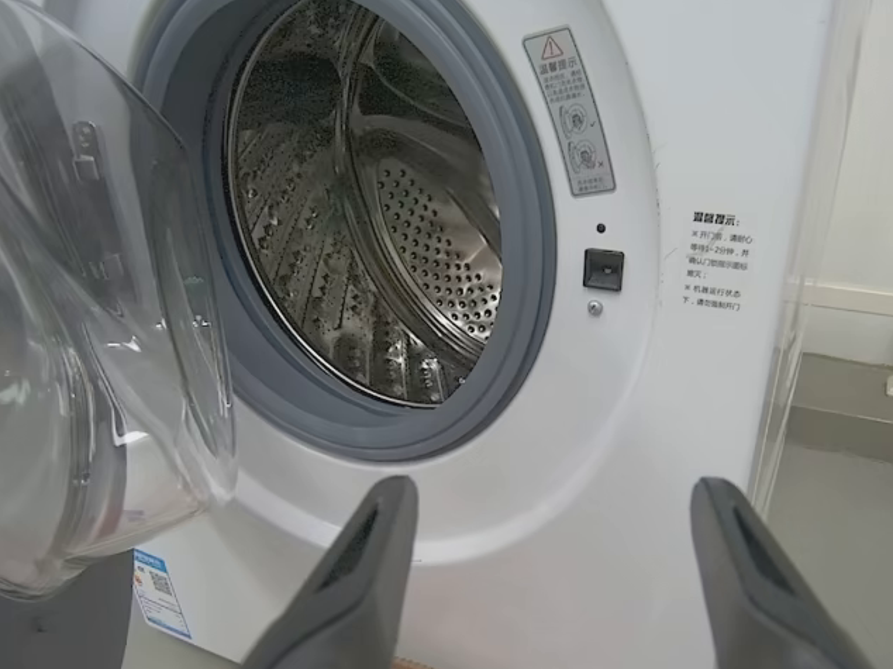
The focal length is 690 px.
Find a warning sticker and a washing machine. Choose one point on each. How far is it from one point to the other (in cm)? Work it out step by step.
Warning sticker: pixel (554, 57), depth ≈ 33.4 cm
Washing machine: pixel (272, 214), depth ≈ 60.0 cm
Difference across the image ≈ 23.3 cm
Depth difference = 60.0 − 33.4 = 26.6 cm
Distance = √(difference across the image² + depth difference²) = √(23.3² + 26.6²) = 35.4 cm
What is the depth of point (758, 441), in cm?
35.3
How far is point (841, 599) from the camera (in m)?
0.78
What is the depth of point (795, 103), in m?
0.29
